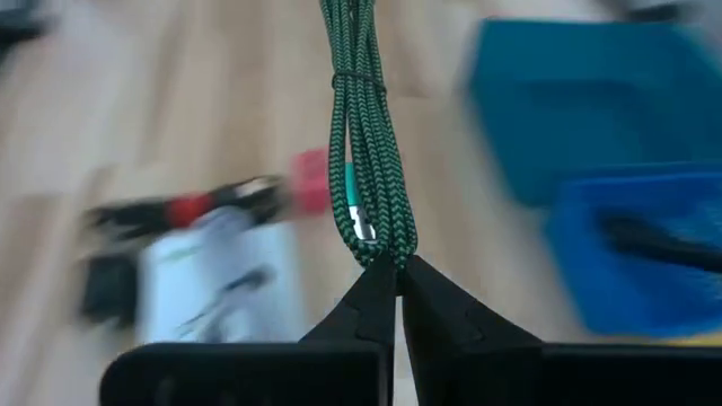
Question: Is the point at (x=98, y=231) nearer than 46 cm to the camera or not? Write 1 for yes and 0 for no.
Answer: 1

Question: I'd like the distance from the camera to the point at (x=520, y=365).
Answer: About 4.0 cm.

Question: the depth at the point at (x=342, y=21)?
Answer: About 14.6 cm.

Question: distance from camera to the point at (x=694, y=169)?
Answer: Looks like 28.7 cm.

